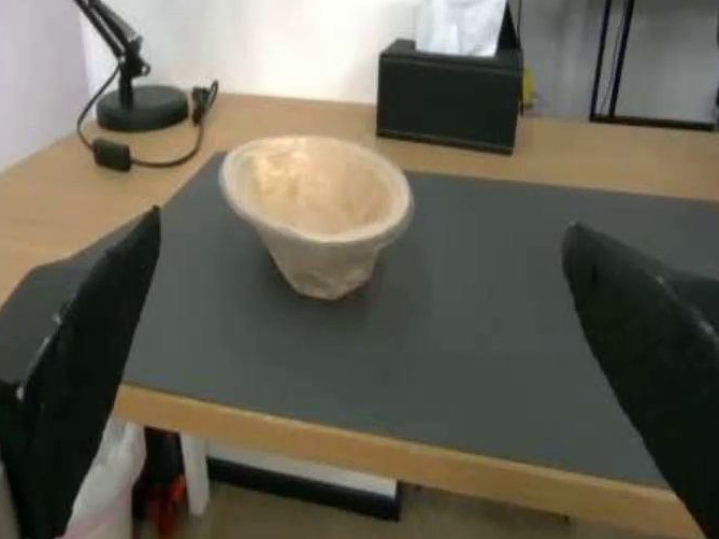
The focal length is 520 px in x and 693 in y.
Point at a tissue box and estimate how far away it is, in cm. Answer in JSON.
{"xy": [436, 98], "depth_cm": 73.4}
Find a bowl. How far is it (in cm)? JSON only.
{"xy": [326, 200], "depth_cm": 52.3}
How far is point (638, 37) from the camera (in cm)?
263.6
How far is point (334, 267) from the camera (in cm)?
40.9
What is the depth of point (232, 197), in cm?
43.3
